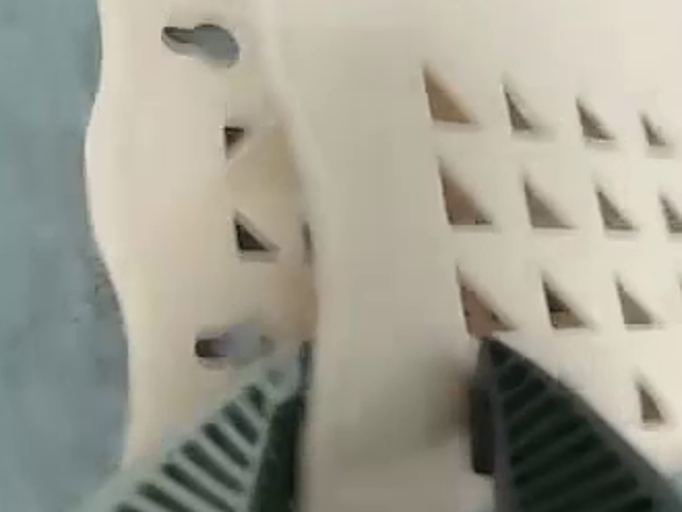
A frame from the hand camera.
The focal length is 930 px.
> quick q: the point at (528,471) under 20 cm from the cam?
yes
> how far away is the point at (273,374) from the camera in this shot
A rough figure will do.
12 cm
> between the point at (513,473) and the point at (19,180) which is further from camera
the point at (19,180)
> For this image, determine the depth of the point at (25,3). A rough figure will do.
20 cm
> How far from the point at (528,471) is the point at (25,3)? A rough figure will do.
15 cm
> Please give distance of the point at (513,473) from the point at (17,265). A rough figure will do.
12 cm
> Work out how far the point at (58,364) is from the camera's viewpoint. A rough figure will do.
18 cm
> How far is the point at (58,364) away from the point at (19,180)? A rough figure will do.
4 cm
